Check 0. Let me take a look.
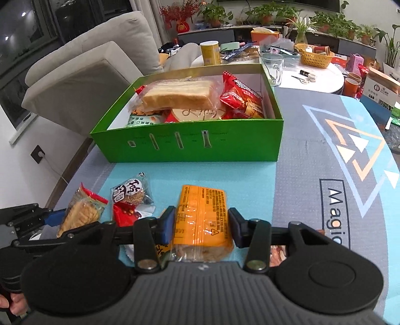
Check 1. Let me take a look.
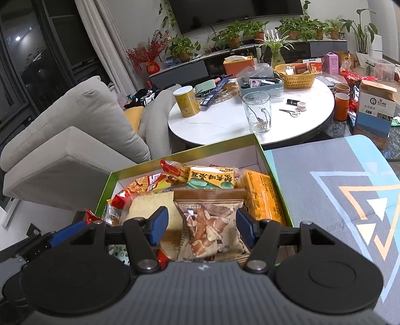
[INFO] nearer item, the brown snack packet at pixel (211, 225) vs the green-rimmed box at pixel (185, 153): The brown snack packet.
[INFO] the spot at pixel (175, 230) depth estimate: 19 centimeters.
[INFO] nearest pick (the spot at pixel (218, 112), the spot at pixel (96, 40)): The spot at pixel (218, 112).
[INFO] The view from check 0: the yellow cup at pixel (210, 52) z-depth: 72 centimeters.
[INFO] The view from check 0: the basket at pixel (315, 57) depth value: 62 centimeters.
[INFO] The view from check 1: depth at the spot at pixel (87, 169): 36 centimeters.
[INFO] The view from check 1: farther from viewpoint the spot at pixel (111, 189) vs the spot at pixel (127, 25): The spot at pixel (127, 25).
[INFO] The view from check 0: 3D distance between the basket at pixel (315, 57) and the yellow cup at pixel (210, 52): 49 centimeters.
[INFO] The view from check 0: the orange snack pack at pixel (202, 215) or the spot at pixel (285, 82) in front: The orange snack pack at pixel (202, 215).
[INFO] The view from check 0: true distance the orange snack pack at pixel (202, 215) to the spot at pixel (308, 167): 17 centimeters.
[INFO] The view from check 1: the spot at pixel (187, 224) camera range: 16 centimeters.
